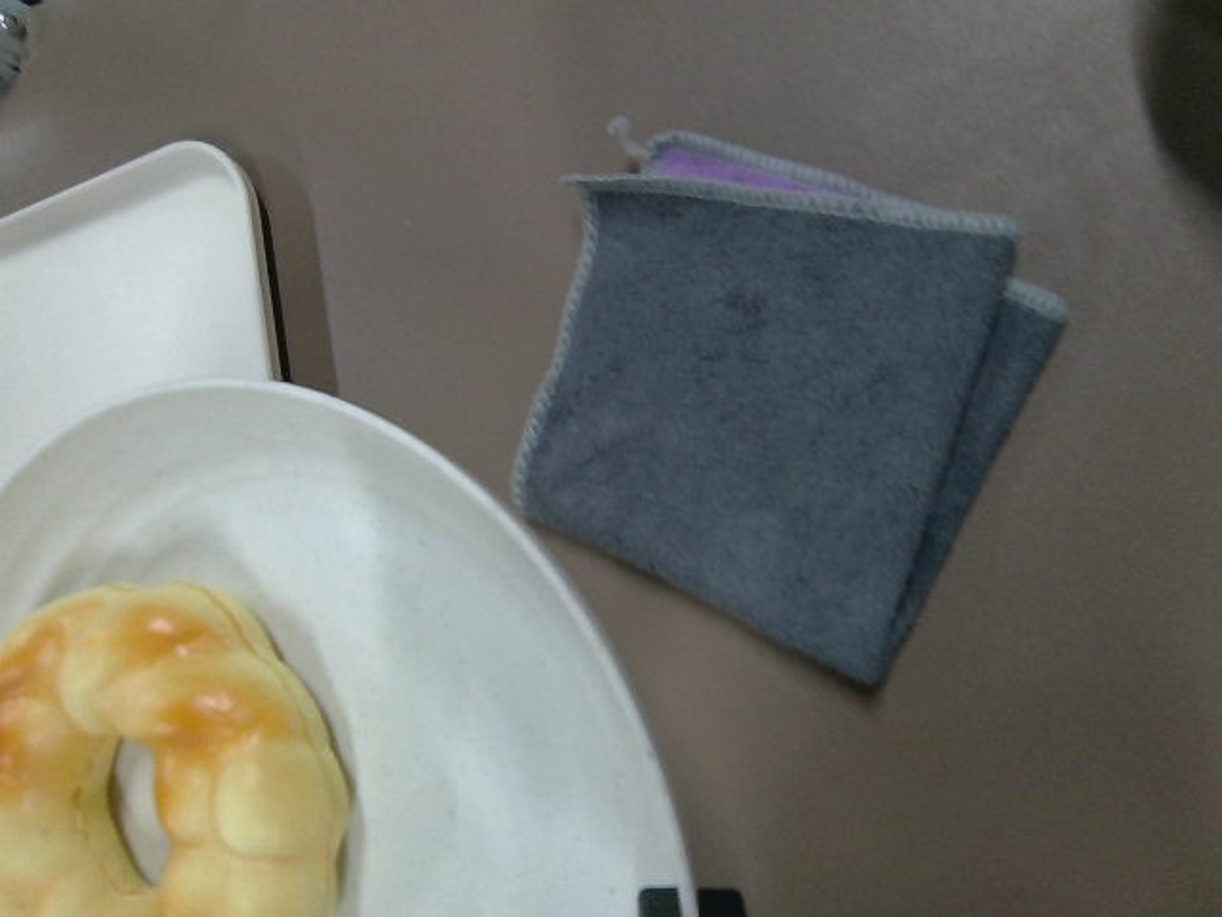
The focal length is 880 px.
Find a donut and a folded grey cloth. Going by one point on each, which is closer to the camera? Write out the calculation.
Donut: pixel (170, 767), depth ≈ 18.1 cm
Folded grey cloth: pixel (781, 384), depth ≈ 25.8 cm
Depths: 18.1 < 25.8
Closer to the camera: donut
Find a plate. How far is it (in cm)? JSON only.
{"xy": [440, 629], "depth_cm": 17.5}
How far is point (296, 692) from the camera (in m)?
0.187
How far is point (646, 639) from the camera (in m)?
0.276
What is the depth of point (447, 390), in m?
0.307
